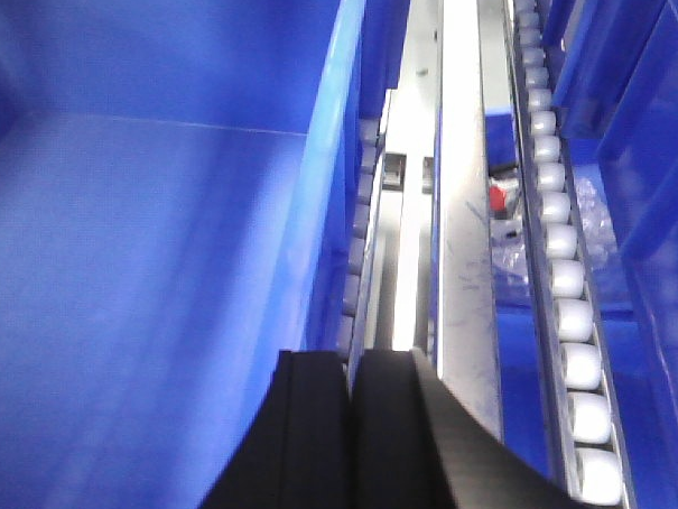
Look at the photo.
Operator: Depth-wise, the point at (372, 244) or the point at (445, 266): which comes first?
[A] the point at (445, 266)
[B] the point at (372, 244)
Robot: A
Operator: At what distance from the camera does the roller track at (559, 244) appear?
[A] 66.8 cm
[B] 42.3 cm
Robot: B
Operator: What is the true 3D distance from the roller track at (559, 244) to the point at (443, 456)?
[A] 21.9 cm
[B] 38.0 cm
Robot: B
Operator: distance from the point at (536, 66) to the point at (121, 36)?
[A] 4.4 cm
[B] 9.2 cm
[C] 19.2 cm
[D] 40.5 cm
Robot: D
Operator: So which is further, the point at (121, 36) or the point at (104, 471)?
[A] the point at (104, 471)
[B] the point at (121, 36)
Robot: B
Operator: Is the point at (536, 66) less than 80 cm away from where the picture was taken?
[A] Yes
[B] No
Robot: A
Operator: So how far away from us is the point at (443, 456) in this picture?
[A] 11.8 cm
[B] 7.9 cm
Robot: B
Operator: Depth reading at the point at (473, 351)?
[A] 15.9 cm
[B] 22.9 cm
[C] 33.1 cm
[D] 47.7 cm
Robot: C
